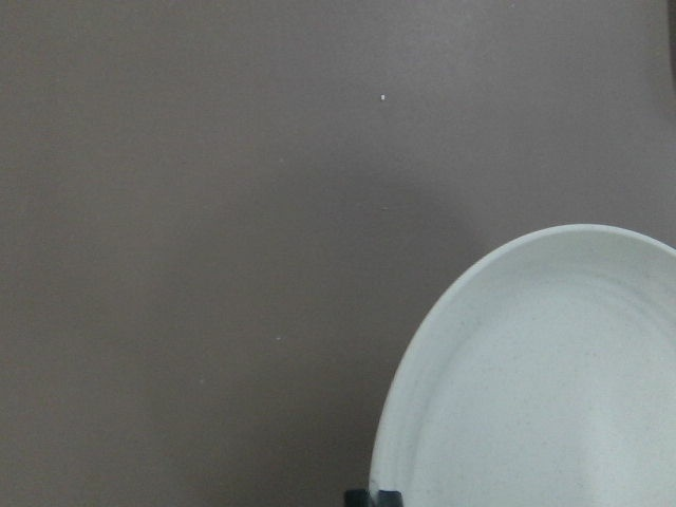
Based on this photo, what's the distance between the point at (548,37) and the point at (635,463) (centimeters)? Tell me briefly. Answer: About 27 centimeters, straight-line.
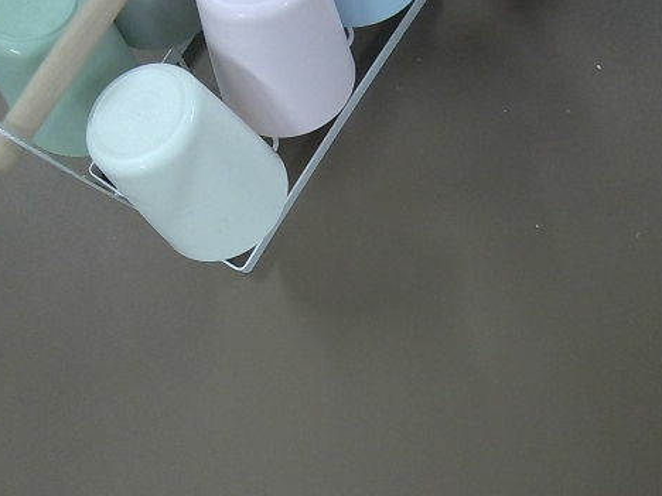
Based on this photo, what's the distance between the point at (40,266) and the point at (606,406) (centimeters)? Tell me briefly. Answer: About 38 centimeters, straight-line.
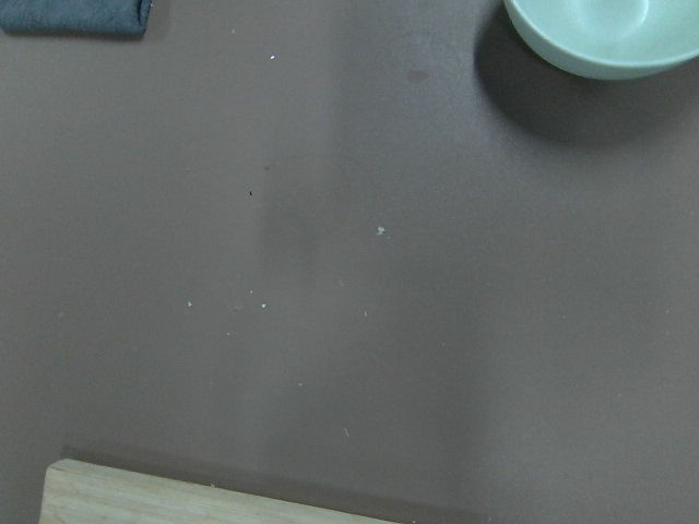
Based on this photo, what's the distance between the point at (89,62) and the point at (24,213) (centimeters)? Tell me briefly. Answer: About 12 centimeters, straight-line.
